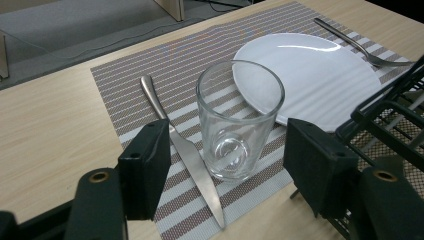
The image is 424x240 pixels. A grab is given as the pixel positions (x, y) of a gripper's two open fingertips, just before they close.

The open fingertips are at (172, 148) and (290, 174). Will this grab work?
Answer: No

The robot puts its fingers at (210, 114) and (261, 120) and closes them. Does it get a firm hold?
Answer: No

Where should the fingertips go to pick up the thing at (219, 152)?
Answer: [[185, 105], [289, 120]]

